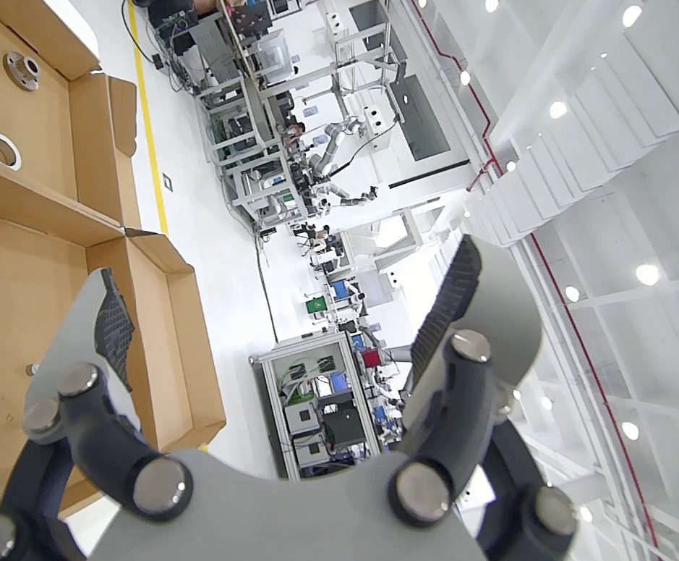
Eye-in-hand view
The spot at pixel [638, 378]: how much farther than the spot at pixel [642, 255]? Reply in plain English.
The front-to-back separation from the spot at pixel [642, 255] back to the spot at pixel [638, 378] is 0.73 meters.

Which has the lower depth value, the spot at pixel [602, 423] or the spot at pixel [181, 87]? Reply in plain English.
Of the spot at pixel [602, 423] and the spot at pixel [181, 87], the camera is closer to the spot at pixel [181, 87].

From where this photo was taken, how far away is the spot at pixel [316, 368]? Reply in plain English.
The distance between the camera and the spot at pixel [316, 368] comes out to 3.11 meters.

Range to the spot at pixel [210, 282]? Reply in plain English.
The spot at pixel [210, 282] is at a depth of 2.65 meters.

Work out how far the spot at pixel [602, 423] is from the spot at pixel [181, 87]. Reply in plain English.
The estimated distance from the spot at pixel [181, 87] to the spot at pixel [602, 423] is 6.93 meters.

